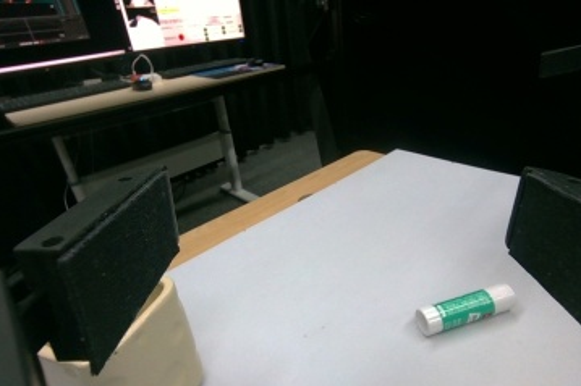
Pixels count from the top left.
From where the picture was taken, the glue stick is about 0.327 meters away.
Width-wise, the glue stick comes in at 0.026 meters.
